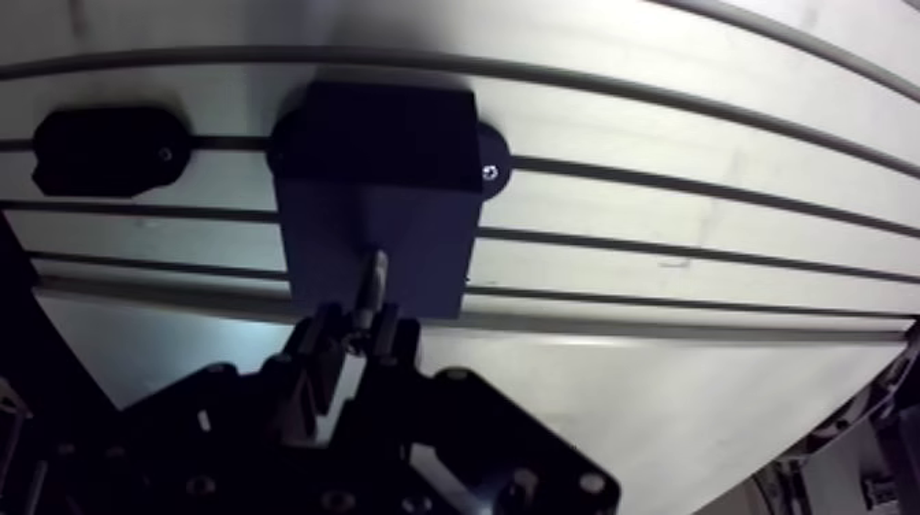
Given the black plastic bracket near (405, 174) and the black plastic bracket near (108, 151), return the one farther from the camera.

black plastic bracket near (108, 151)

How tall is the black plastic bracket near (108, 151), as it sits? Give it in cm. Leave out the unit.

2.6

